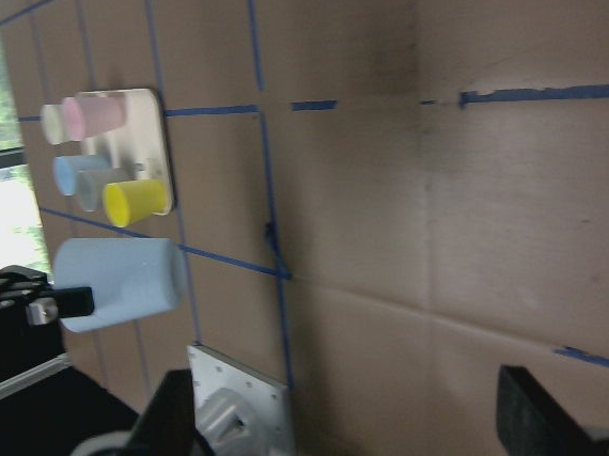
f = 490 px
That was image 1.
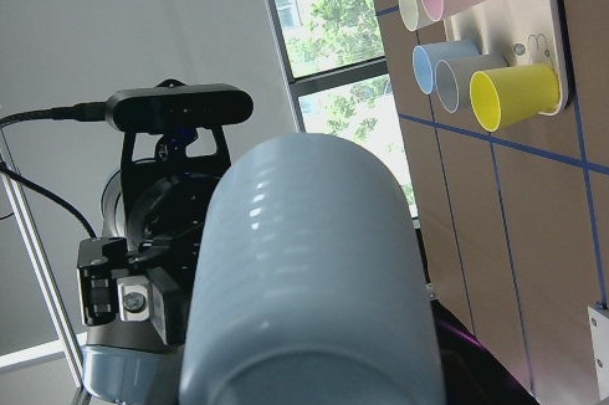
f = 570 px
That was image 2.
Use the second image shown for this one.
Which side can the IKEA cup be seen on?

right

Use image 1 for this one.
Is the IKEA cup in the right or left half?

left

